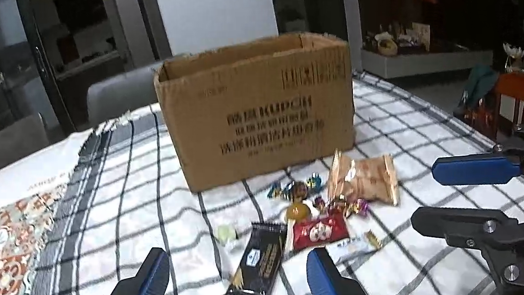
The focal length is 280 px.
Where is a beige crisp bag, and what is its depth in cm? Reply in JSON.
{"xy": [365, 179], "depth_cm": 28.0}
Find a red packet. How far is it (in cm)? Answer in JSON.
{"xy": [319, 232], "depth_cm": 25.2}
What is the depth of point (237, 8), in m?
1.297
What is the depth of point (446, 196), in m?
0.263
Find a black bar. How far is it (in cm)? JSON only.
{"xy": [257, 267], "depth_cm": 24.6}
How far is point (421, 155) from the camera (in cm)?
33.2
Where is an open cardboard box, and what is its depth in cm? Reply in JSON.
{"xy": [259, 108], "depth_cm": 31.3}
